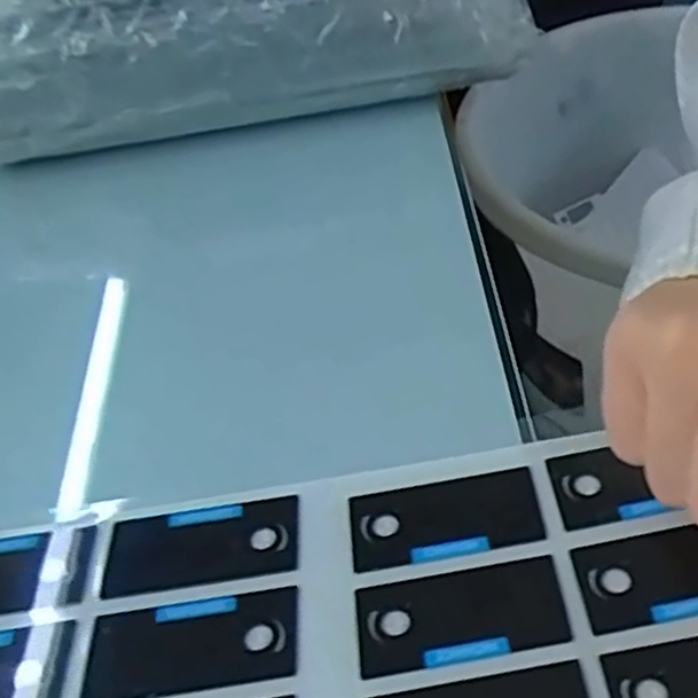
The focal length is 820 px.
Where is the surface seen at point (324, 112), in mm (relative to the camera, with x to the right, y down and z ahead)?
(-11, -123, 437)

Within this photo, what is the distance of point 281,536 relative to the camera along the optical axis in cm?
26.1

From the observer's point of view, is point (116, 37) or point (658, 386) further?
point (116, 37)

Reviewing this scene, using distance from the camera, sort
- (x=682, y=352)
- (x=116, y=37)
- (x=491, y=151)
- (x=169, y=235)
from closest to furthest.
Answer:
1. (x=682, y=352)
2. (x=116, y=37)
3. (x=169, y=235)
4. (x=491, y=151)

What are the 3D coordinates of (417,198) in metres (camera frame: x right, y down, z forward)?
(0.042, -0.089, 0.486)

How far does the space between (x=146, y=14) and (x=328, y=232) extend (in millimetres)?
151

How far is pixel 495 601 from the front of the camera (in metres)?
0.232

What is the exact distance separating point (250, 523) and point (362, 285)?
0.896ft

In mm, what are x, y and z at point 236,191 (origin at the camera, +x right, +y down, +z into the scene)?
(-60, -87, 471)

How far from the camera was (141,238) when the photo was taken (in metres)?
0.485

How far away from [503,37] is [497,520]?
0.264 metres

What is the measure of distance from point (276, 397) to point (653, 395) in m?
0.354

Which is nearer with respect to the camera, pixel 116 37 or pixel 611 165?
pixel 116 37

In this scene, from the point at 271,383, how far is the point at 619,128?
68.2cm

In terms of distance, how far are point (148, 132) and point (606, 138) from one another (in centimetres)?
73.1

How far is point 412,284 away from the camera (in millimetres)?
523

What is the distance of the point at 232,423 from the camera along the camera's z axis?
0.543 meters

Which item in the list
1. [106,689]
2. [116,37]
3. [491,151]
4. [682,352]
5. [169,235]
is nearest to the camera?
[682,352]

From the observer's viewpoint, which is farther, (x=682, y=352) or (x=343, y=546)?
(x=343, y=546)

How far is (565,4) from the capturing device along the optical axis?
3.027ft

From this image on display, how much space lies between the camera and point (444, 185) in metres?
0.477

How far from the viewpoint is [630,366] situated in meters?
0.222

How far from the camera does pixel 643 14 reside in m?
0.966
